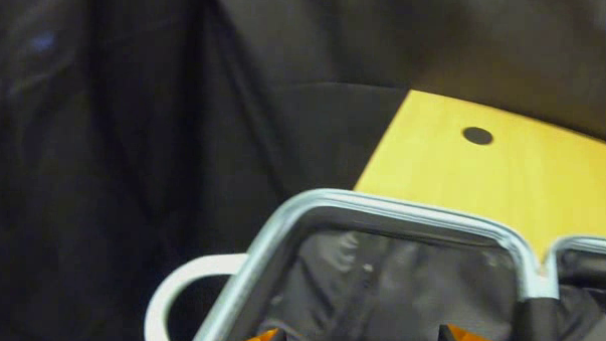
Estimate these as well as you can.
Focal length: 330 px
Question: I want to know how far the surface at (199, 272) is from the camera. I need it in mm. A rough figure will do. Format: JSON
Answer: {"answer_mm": 264}

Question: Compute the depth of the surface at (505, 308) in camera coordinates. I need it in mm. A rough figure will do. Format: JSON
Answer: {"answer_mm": 201}

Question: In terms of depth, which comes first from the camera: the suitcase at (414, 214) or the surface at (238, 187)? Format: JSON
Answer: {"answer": "suitcase at (414, 214)"}

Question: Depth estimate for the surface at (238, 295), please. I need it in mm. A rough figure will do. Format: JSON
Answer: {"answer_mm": 234}

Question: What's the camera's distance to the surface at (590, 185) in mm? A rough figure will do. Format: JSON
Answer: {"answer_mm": 363}

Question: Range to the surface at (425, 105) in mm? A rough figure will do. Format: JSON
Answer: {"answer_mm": 560}

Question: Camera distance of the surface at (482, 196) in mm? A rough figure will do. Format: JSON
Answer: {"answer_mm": 383}

